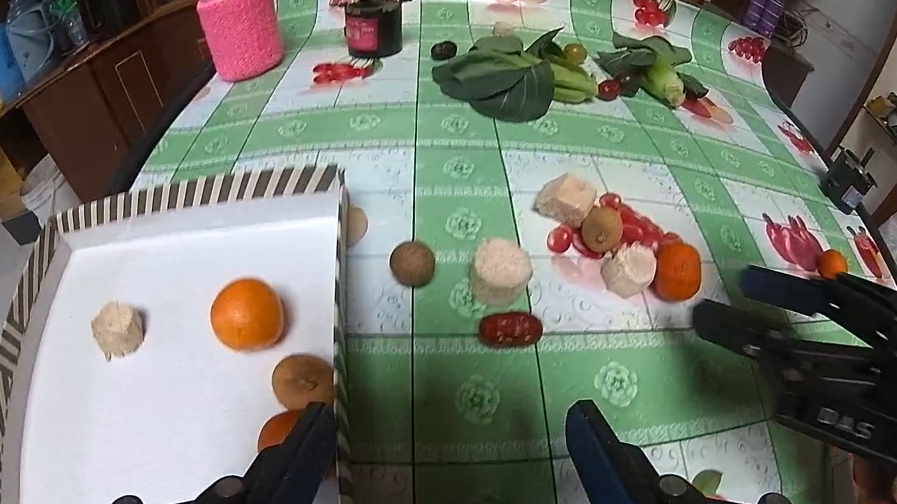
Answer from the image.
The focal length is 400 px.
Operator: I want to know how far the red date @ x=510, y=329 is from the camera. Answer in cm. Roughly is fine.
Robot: 17 centimetres
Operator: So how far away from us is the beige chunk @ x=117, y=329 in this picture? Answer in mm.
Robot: 149 millimetres
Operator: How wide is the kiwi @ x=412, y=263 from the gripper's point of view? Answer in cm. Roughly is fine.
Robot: 2 centimetres
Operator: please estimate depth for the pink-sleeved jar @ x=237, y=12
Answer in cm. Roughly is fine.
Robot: 25 centimetres
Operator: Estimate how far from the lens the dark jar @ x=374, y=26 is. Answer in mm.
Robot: 302 millimetres
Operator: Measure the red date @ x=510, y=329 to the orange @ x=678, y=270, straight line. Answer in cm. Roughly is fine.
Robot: 10 centimetres
